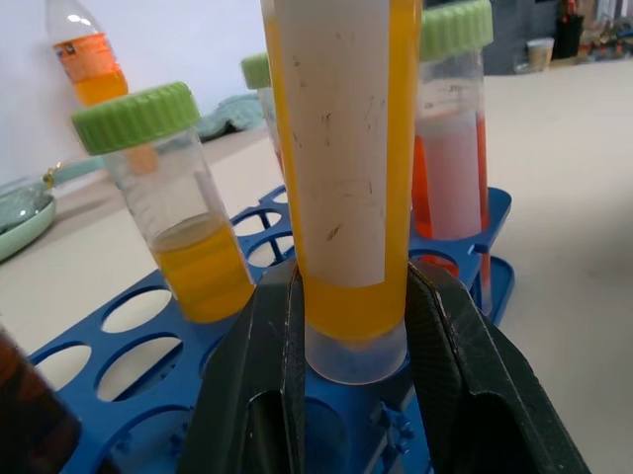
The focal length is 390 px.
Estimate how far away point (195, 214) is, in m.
0.120
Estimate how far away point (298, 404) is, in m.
0.068
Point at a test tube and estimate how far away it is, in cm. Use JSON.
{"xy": [111, 135], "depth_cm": 10.1}
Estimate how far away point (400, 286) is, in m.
0.086
